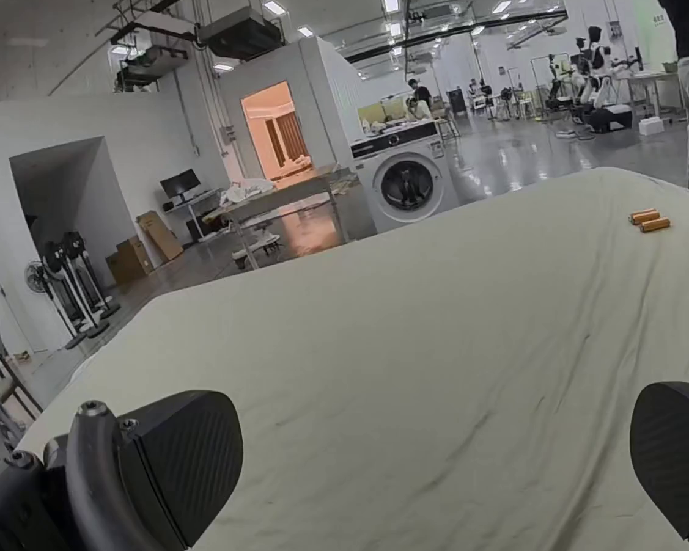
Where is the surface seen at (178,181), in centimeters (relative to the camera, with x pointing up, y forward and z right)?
(157.3, 594.4, -314.1)

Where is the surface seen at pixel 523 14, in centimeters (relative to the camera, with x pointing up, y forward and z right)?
(619.0, 582.1, 392.0)

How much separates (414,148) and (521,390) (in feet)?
6.448

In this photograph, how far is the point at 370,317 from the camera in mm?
741

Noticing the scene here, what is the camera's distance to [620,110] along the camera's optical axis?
3.262 m

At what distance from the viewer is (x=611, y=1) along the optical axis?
12.375ft

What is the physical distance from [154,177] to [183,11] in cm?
331.1

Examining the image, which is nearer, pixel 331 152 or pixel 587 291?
pixel 587 291

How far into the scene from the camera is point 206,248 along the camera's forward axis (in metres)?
5.579

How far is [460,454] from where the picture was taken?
14.84 inches

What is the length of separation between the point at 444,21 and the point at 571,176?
8.118 metres

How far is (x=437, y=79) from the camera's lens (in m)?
7.053

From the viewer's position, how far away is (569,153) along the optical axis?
3310 millimetres

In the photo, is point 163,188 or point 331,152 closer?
point 163,188

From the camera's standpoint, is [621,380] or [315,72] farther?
[315,72]

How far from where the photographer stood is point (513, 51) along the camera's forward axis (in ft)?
20.474

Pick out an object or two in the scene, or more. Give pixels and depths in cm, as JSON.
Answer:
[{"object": "pale green bed", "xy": [425, 317], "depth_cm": 66.0}]

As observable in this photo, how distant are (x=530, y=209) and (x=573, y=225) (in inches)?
7.58
